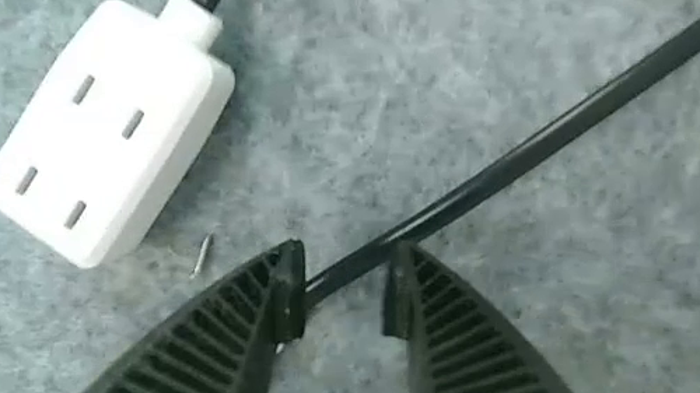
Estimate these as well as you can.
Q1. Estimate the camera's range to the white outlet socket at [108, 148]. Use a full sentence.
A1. The range from the camera to the white outlet socket at [108, 148] is 12.3 centimetres.

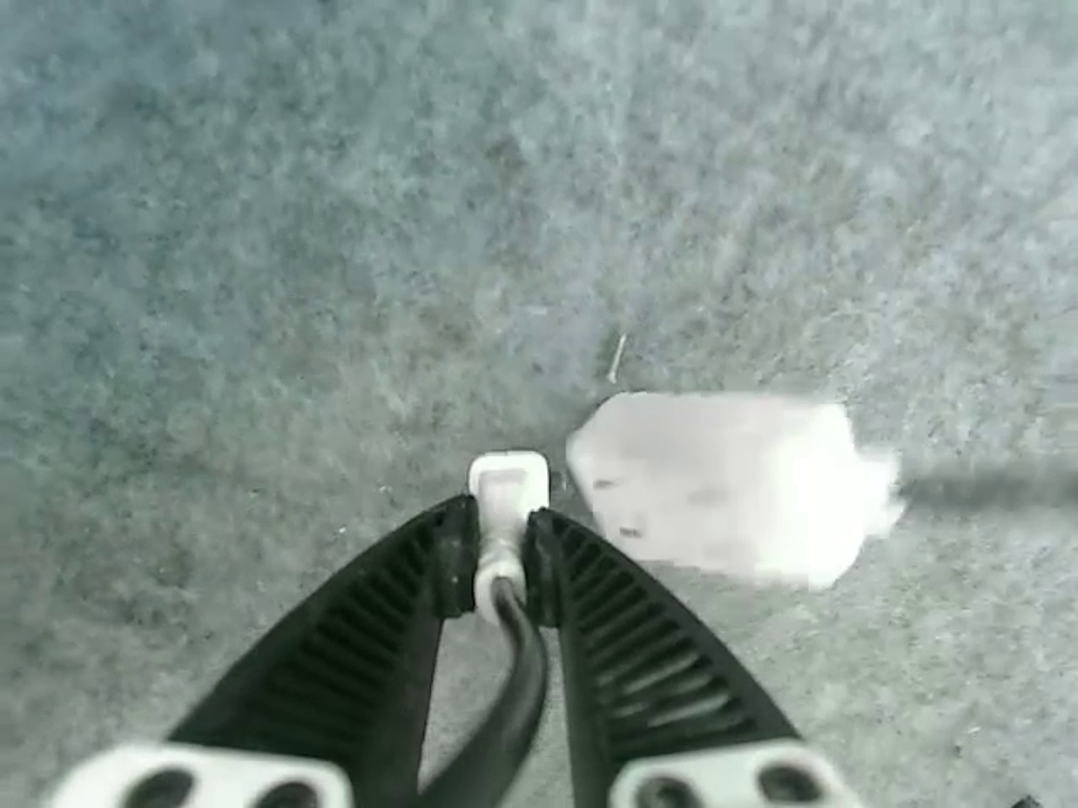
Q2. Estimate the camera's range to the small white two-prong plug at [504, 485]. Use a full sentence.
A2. The range from the camera to the small white two-prong plug at [504, 485] is 15.5 centimetres.

